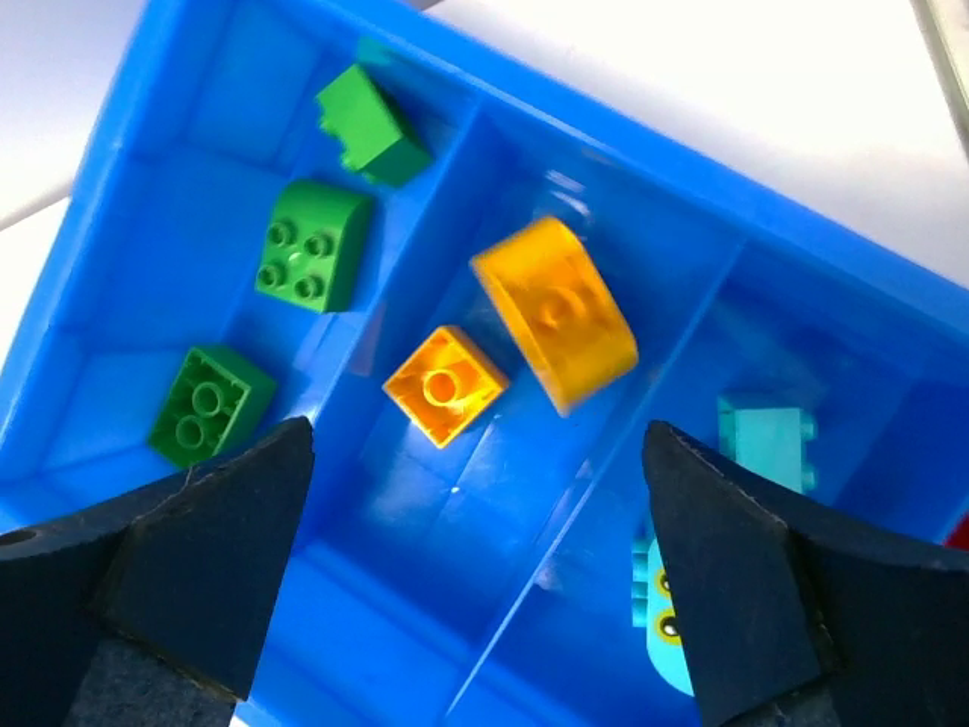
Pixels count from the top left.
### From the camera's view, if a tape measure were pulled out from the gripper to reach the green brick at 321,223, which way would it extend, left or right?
left

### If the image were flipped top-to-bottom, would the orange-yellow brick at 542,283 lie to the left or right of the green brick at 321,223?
right

